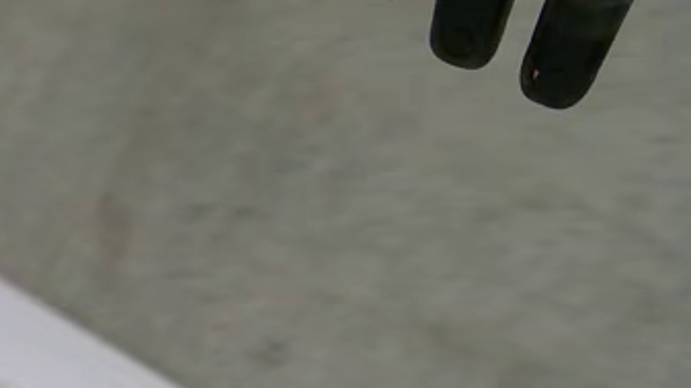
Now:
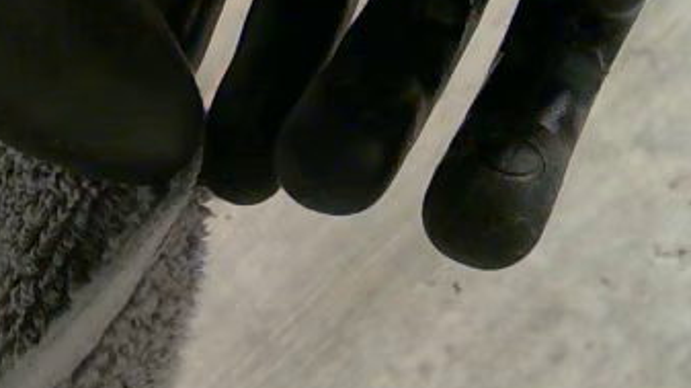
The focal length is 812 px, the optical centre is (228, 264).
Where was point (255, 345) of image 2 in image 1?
[134, 43]
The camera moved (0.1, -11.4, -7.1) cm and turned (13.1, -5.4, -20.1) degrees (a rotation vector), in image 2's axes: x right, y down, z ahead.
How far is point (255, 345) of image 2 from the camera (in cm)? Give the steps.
In image 1: (134, 43)
Lens distortion: small
With the camera's turn undone = (134, 43) rotated by (-13.1, 5.4, 20.1) degrees = (259, 226)
Parallax in y = 226 - 345 = -119 px
Pixels from centre = 226 - 264 = -38 px
Depth = (focal length · move down - pixels from centre · move ahead) / parallax = (812 · (-11.4) - (-38) · (-7.1)) / (-119) = (-9256.8 - 269.8) / (-119) = -9526.6 / (-119) = 80.1 cm
